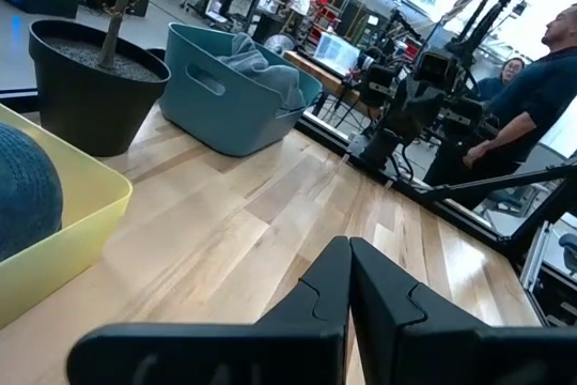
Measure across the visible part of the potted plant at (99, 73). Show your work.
True size ≈ 14.0 cm
Endpoints: (87, 27), (120, 153)
Apparent size = √((120 − 87)² + (153 − 27)²) = 130 px
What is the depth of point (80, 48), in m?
0.354
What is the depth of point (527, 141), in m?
1.583
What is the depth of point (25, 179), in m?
0.214
